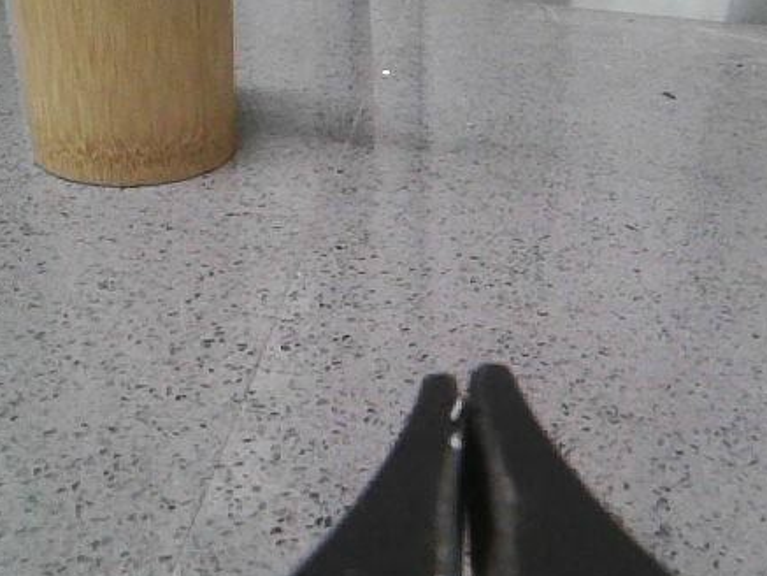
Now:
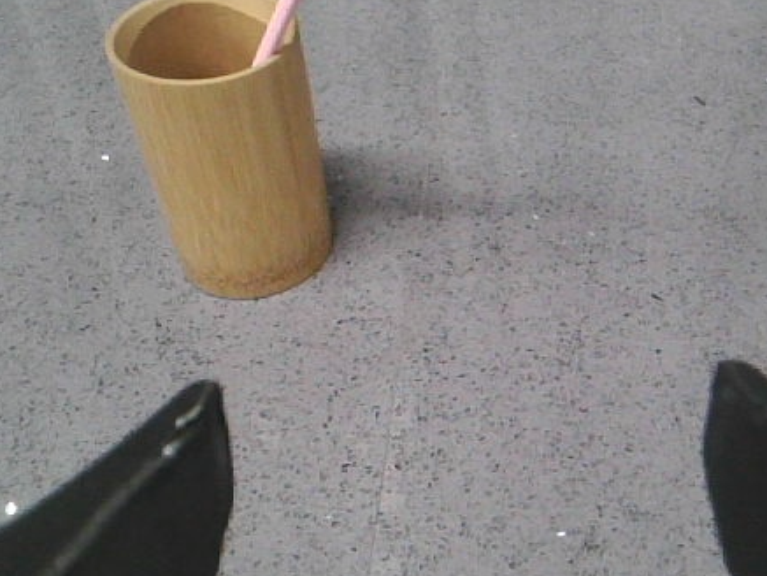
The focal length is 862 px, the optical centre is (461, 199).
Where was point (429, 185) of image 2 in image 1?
[360, 123]
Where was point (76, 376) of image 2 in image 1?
out of view
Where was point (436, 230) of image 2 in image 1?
[364, 156]
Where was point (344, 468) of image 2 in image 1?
[207, 343]
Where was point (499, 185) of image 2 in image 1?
[443, 130]
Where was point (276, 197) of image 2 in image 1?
[168, 27]
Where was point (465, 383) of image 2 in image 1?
[388, 279]
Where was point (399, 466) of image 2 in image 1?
[286, 347]
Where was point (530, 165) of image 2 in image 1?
[481, 121]
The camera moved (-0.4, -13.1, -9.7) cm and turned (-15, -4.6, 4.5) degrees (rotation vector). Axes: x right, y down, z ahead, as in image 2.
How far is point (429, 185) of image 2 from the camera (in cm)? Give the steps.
Match in image 1: (360, 123)
Lens distortion: small
Without the rotation = (360, 123) rotated by (15, 4.6, -4.5) degrees = (411, -108)
Disparity in y = -108 - 185 = -293 px
Pixels from centre = -108 - 199 = -307 px
Depth = (focal length * move down - pixels from centre * move ahead) / disparity = (862 * (-13.1) - (-307) * (-9.7)) / (-293) = (-11292.2 - 2977.9) / (-293) = -14270.1 / (-293) = 48.7 cm
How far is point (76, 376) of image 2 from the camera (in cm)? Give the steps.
Match in image 1: out of view, so can't triangulate
Estimated depth ~ 39.2 cm
